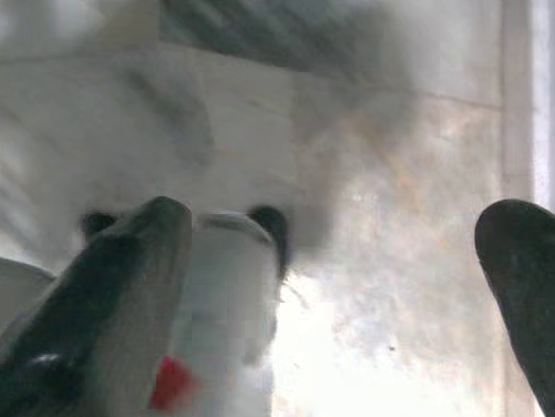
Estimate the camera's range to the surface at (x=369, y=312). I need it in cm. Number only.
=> 63.0
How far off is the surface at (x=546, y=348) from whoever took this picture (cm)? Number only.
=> 7.3
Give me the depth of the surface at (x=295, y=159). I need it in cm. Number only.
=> 62.7
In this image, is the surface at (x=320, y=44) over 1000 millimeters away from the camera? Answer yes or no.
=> no
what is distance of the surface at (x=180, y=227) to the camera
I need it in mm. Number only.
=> 95
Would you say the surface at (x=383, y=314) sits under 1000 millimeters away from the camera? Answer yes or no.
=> yes
